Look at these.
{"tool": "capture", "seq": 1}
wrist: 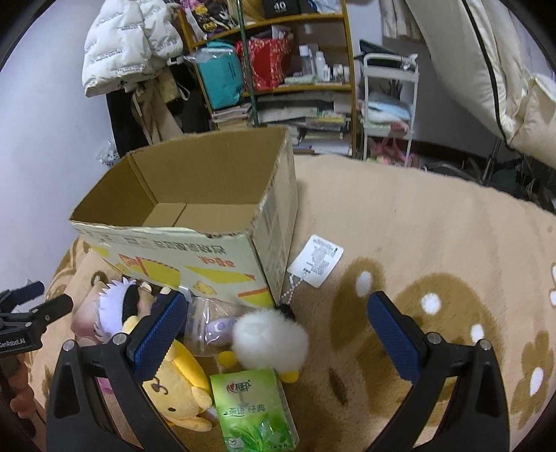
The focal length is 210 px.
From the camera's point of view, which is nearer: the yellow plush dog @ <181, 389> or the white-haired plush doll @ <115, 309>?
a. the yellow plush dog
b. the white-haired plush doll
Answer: a
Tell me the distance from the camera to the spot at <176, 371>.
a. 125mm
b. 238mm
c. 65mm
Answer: a
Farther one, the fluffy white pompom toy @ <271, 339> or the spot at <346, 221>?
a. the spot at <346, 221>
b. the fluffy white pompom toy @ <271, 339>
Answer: a
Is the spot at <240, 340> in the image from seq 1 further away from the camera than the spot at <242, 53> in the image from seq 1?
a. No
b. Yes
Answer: a
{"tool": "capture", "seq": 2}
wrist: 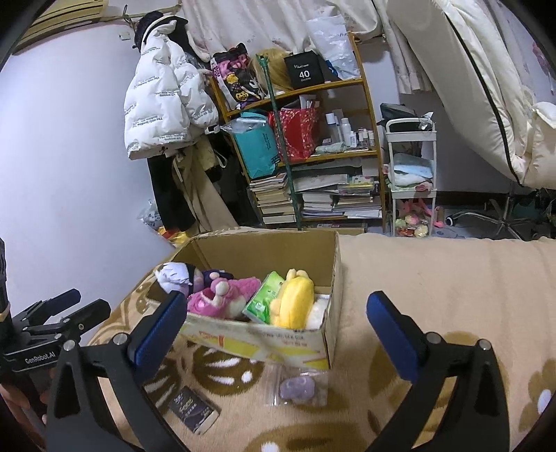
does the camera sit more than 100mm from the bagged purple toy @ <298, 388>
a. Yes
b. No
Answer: a
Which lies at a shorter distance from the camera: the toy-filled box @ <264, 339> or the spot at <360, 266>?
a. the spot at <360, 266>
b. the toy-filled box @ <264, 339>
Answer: b
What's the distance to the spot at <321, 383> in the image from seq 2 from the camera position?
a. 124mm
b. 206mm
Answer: b
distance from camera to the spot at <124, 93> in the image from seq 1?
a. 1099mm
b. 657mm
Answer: b
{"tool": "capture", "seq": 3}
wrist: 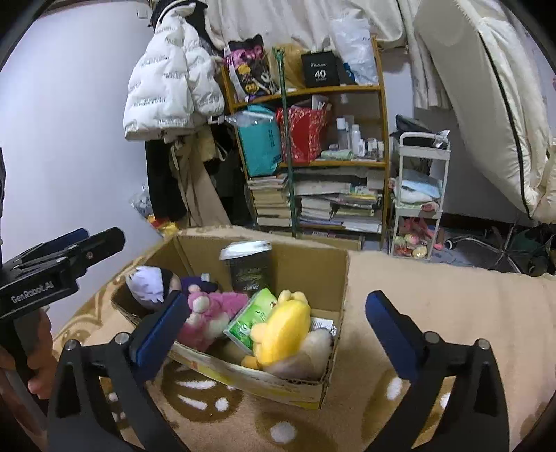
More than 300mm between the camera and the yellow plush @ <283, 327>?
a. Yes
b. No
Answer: b
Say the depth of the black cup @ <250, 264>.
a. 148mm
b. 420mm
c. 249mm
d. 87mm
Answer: c
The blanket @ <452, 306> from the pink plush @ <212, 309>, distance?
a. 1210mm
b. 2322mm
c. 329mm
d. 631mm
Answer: c
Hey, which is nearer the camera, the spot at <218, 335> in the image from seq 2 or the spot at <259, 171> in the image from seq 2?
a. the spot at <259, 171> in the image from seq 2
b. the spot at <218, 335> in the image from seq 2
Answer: b
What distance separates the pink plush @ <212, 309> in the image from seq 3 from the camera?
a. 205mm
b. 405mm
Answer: a
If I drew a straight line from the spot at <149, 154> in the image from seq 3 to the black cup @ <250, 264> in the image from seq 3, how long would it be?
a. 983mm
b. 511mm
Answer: a
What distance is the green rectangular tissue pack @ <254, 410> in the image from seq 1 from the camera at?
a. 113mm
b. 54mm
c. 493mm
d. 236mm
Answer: a
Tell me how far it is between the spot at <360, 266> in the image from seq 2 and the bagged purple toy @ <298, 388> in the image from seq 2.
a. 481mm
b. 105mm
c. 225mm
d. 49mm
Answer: c
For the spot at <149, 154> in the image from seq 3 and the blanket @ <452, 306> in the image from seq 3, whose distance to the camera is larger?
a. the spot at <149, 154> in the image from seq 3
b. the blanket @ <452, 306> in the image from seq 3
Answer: a
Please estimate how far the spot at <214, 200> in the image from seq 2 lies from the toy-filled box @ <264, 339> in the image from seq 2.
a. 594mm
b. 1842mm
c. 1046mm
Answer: c
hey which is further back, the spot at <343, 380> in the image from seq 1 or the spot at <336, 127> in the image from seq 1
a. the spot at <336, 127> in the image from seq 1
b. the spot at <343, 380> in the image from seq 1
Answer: a
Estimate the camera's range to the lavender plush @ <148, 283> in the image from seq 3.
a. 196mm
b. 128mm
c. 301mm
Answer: a
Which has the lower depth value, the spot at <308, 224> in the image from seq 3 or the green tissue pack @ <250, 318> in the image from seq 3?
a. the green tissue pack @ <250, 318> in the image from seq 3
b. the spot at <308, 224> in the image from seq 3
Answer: a
